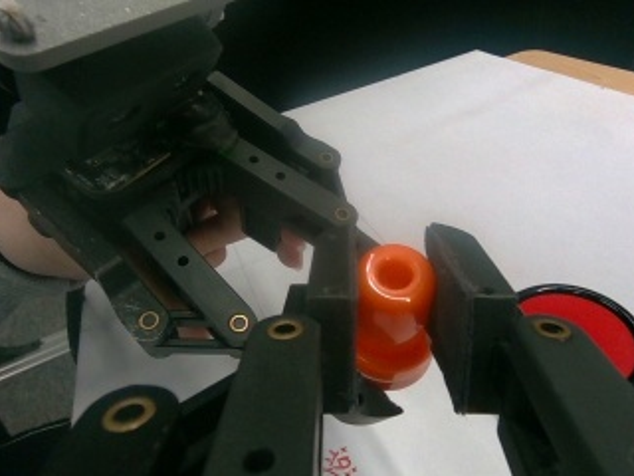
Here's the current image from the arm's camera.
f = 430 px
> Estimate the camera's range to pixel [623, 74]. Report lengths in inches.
~18.0 inches
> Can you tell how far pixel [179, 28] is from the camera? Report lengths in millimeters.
~106 millimeters
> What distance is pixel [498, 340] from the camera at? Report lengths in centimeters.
~6.7 centimeters
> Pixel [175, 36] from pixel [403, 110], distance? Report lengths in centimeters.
~37.5 centimeters
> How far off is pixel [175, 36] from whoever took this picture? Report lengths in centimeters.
~10.5 centimeters
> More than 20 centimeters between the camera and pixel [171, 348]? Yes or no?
no
